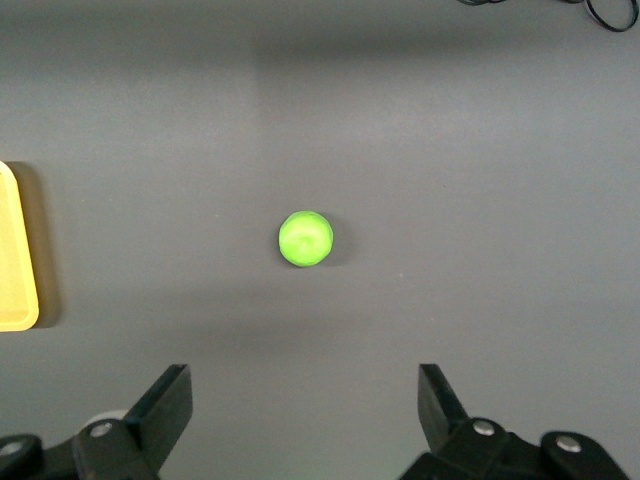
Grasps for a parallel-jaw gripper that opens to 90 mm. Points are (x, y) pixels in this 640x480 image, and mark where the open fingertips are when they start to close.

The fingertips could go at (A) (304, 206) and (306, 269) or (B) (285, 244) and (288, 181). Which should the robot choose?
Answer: A

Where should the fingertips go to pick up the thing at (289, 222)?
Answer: [[276, 225], [335, 251]]

